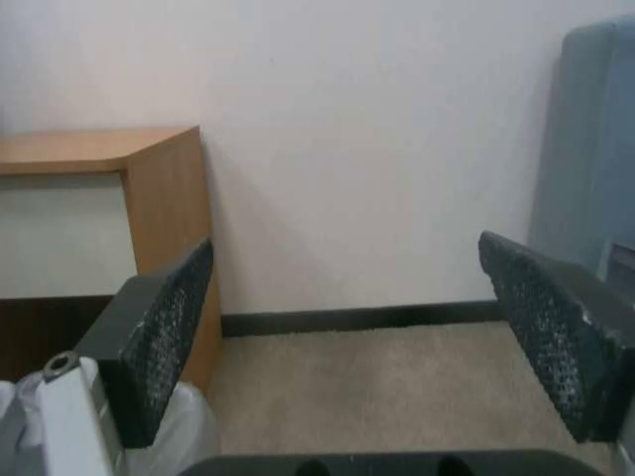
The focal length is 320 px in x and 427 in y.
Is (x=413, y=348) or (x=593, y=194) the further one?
(x=413, y=348)

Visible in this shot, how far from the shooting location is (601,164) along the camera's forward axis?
656mm

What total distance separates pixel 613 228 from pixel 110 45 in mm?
1144

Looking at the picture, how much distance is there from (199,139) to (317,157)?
28.4 cm

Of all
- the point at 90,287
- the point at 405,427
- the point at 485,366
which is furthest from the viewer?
the point at 485,366

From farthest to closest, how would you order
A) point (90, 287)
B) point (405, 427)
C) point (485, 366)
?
point (485, 366) → point (405, 427) → point (90, 287)

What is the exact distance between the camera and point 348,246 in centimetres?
86.2

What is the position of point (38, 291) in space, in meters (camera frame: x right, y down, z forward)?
(-0.442, 0.064, 0.499)

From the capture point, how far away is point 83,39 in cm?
70.2

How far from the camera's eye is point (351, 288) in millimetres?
897

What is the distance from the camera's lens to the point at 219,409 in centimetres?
71.1

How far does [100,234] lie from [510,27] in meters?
0.89

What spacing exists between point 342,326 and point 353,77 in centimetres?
49.8

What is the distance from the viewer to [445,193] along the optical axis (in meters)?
0.84

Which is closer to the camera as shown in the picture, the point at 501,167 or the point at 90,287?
the point at 90,287

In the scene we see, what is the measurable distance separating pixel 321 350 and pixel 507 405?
1.437ft

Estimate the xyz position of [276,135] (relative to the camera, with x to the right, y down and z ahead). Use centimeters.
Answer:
(-10.2, -18.5, 77.8)

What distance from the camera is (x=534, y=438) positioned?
0.64 metres

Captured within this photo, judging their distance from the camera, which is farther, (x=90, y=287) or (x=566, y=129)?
(x=566, y=129)

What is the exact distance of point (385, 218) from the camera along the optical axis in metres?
0.85

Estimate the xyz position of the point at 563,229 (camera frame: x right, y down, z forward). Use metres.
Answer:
(0.565, -0.013, 0.734)

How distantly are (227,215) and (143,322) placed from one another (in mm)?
770

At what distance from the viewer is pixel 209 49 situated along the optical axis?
721 millimetres
